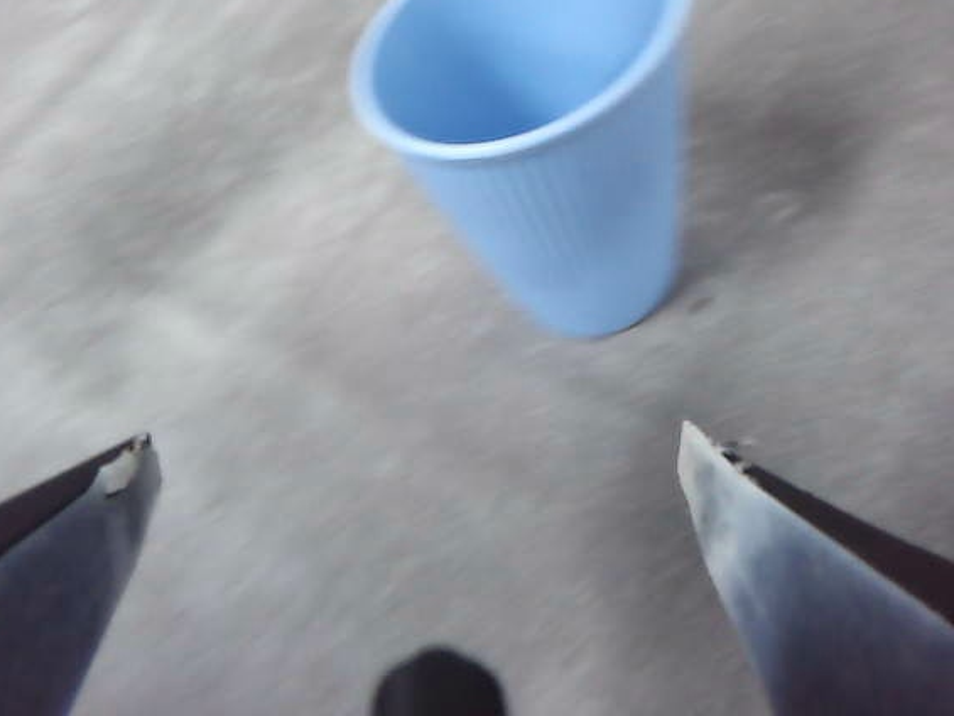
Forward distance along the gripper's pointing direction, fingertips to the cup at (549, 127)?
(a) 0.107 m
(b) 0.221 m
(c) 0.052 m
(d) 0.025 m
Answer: (c)
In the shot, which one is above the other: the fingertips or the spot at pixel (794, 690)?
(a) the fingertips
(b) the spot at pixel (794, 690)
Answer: (a)
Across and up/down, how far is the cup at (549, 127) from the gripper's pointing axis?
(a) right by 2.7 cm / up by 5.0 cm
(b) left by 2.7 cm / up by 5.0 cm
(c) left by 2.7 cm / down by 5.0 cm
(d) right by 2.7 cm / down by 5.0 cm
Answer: (a)
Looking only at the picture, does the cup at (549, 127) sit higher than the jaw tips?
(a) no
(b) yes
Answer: (b)
